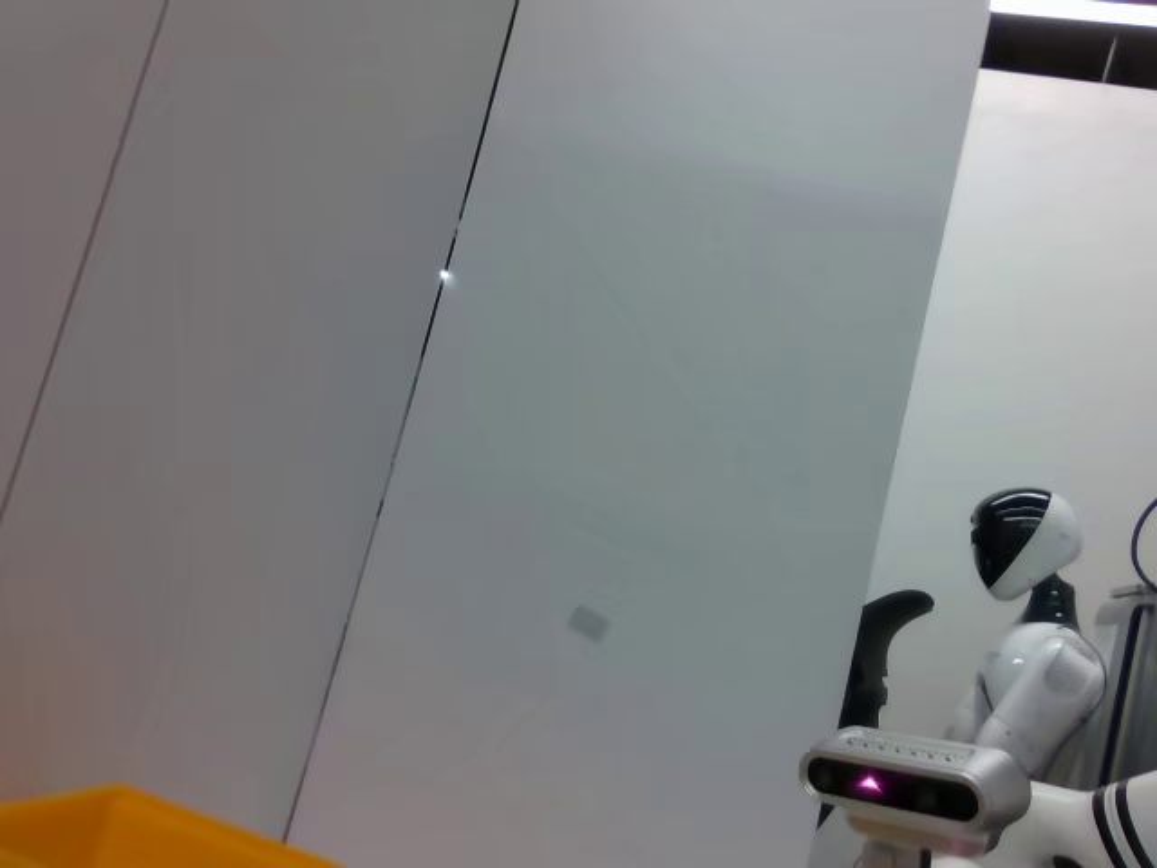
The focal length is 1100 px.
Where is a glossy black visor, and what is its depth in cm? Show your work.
Pixel: (1009, 534)
Opposite edges: (974, 560), (1030, 489)
Size in the image = sqrt((1030 - 974)**2 + (560 - 489)**2) = 90 px
Physical size ~ 16.7 cm
Depth = focal length * physical size / size in the image = 1100 * 16.7 / 90 = 204.1 cm
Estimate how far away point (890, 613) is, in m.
2.130
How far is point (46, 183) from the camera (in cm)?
52.1
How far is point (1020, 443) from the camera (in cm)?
253.1
